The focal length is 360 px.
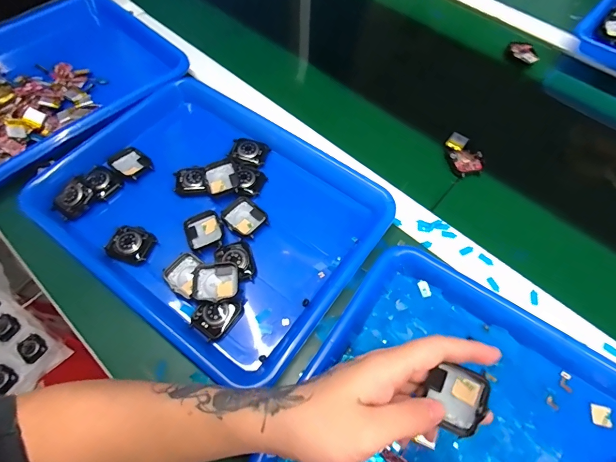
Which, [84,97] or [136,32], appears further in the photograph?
[136,32]

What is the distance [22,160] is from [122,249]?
0.532 feet

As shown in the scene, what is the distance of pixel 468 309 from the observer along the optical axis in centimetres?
34.8

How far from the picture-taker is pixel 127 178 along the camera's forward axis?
413mm

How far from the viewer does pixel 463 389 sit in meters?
0.247

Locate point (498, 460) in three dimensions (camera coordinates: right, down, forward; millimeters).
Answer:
(154, 186, 293)

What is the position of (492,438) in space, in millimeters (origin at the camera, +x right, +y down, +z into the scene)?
(152, 171, 299)

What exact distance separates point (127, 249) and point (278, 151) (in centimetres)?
19.9

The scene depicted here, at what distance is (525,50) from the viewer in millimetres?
538

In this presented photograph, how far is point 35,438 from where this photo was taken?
0.256 metres

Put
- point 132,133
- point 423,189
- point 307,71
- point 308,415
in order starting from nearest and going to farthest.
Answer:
point 308,415, point 132,133, point 307,71, point 423,189

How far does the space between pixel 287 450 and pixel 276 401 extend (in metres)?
0.028

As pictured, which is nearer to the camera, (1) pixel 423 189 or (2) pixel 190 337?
(2) pixel 190 337

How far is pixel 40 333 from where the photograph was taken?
0.613 m

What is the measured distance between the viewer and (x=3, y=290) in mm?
664

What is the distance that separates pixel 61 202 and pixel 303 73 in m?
0.733

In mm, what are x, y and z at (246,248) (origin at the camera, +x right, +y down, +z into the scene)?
(-63, 18, 368)

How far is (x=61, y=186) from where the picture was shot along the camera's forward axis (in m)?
0.397

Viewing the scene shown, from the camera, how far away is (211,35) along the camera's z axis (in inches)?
30.69

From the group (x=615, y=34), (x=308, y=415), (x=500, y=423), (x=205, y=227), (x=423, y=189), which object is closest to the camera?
(x=308, y=415)

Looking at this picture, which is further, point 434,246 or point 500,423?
point 434,246

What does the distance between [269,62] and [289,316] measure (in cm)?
76.7
